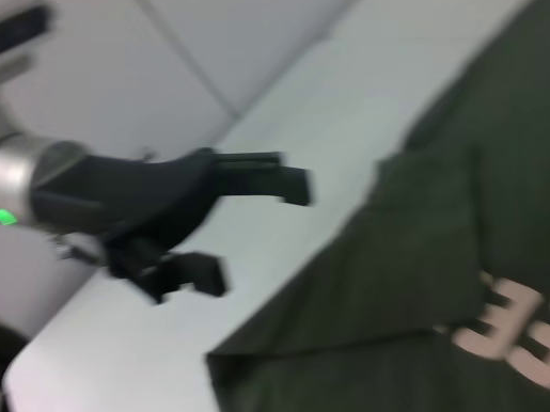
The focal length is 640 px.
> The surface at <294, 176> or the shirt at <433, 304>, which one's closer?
The surface at <294, 176>.
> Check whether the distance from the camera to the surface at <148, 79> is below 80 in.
Yes.
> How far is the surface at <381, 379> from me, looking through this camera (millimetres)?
431 mm.
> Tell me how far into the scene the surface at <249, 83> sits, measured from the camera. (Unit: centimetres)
89.9 cm.
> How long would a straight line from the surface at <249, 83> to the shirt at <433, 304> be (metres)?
0.529 m.
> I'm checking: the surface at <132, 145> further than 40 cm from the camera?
Yes.
